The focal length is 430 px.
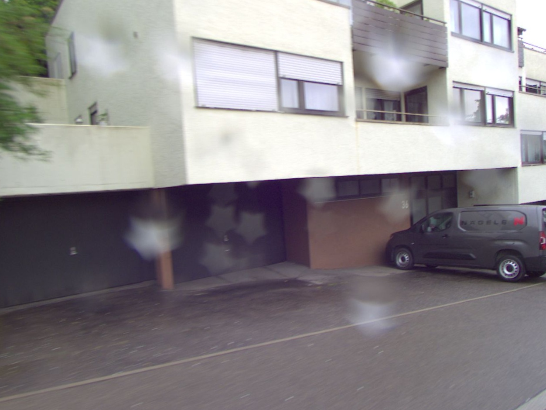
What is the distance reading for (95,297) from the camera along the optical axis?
916 cm

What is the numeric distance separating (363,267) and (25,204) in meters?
9.09

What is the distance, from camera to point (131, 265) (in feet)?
33.7

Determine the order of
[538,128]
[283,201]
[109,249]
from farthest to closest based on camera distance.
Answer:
[538,128] → [283,201] → [109,249]

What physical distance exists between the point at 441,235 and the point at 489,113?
6057 mm

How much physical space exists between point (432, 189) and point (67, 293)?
13.1 m

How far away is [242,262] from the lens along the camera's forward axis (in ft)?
39.4

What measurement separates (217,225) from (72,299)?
4.00 m

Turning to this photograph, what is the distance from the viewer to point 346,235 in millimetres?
12972

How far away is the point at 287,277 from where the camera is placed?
11.2 m

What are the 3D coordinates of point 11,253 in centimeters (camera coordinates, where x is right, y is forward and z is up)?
(-536, 884, -97)

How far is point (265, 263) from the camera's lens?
12.5 m

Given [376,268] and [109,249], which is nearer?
[109,249]

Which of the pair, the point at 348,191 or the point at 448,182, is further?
the point at 448,182

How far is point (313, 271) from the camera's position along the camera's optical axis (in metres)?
11.8

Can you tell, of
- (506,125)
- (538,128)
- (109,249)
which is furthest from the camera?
(538,128)

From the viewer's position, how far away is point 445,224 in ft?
43.8

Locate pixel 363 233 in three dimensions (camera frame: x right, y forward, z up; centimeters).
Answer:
(281, 1342, -85)

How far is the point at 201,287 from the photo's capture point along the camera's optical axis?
10.2 meters

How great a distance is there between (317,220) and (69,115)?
9912 millimetres

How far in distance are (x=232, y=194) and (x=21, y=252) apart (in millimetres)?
5232

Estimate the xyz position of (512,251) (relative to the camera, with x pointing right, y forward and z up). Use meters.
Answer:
(5.90, 10.63, -1.10)

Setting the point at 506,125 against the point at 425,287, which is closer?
the point at 425,287
